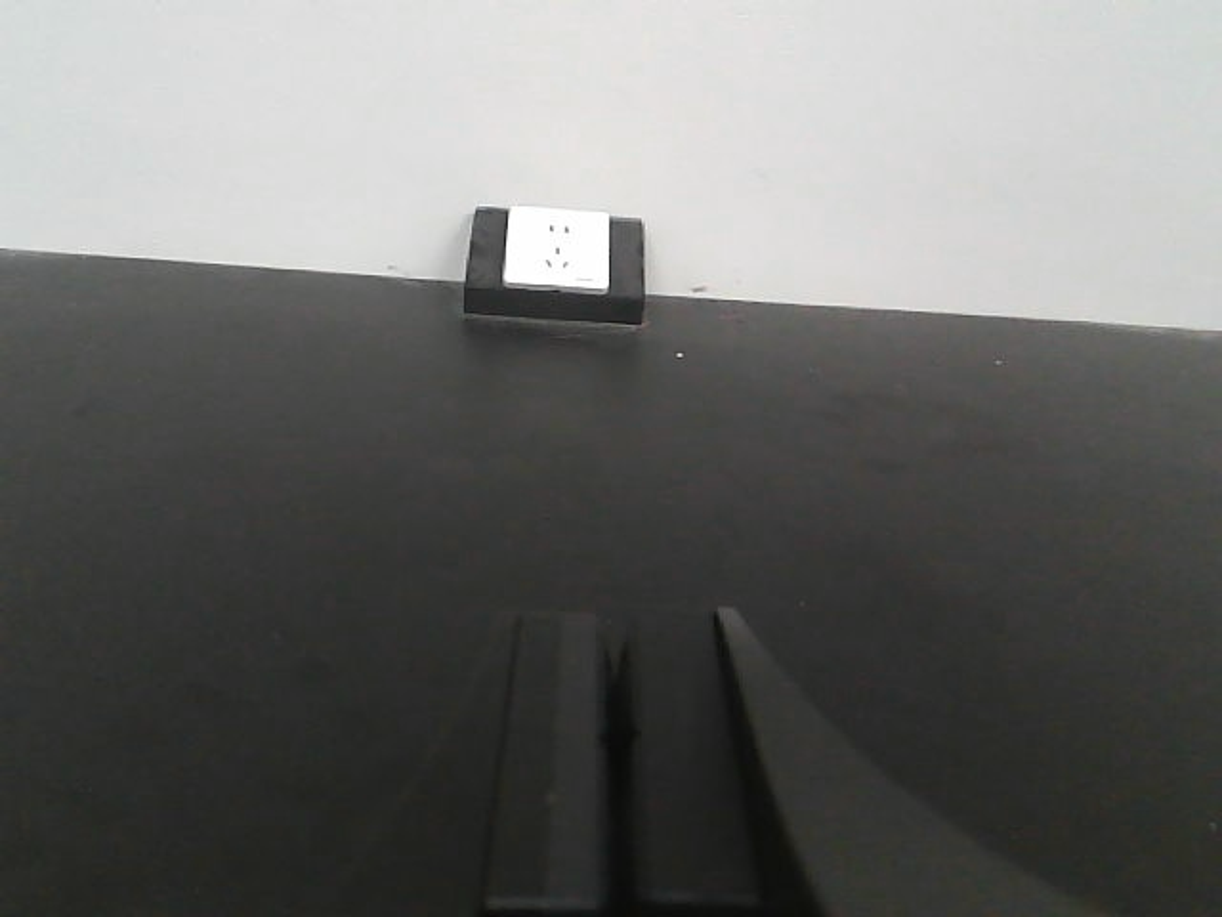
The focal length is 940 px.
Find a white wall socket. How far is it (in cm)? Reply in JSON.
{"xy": [558, 249], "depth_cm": 78.7}
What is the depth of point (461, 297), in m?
0.807
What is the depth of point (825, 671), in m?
0.398
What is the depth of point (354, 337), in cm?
69.9
